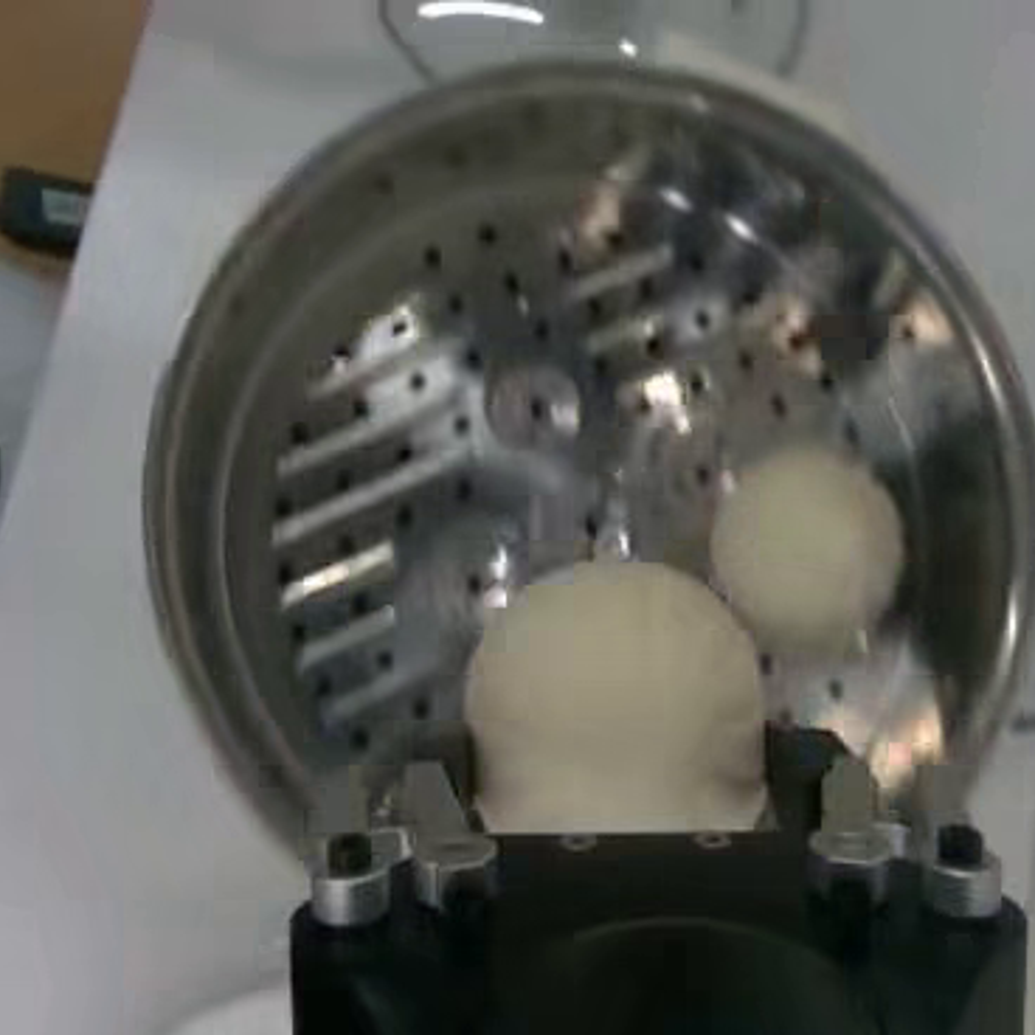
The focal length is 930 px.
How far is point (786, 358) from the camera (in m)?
0.383
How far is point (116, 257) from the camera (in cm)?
50.4
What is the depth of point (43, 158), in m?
1.203
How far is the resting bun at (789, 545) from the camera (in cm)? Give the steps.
Physical size ≈ 7.2 cm
Edge pixels: (717, 509), (893, 597)
Apparent size = √((893 − 717)² + (597 − 509)²) = 197 px
Distance = focal length × physical size / apparent size = 930 × 7.2 / 197 = 34.0 cm
